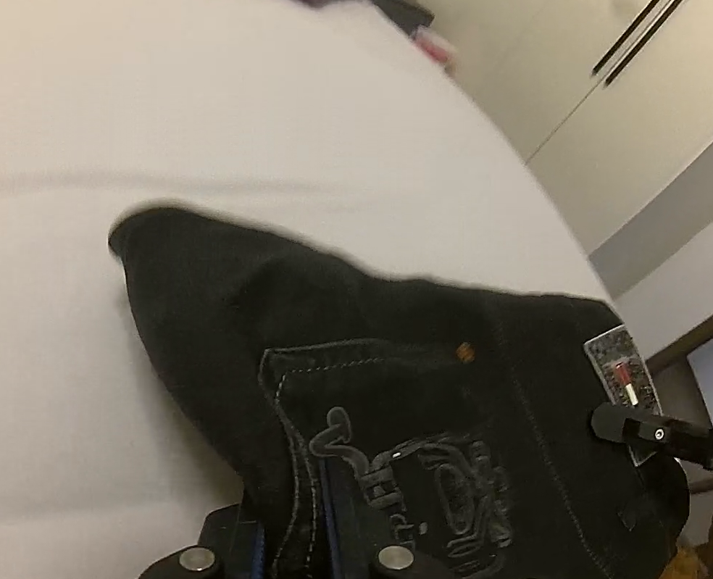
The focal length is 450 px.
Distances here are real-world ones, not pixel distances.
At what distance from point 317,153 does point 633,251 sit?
1697 mm

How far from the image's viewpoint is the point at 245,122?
13.23 inches

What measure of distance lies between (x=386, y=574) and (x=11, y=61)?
1.402 ft

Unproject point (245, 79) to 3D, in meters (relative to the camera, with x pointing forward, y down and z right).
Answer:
(0.389, -0.206, -0.099)

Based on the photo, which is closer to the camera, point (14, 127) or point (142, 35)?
point (14, 127)

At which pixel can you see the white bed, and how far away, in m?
(19, 253), 0.175 m

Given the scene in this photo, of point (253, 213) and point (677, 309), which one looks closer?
point (253, 213)

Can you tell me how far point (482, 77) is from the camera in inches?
70.32

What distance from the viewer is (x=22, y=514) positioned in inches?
4.38

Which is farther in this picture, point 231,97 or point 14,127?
point 231,97

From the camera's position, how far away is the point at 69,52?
11.75 inches

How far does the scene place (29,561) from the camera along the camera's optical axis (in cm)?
10.2

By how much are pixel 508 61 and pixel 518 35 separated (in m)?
0.14

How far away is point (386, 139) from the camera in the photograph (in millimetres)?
447

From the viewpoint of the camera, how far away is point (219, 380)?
11.6 centimetres

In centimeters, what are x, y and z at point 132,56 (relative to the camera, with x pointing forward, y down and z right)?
(33.3, -22.4, -19.2)

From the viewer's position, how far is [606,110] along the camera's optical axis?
4.604 ft

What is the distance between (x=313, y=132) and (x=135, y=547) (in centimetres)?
34.6
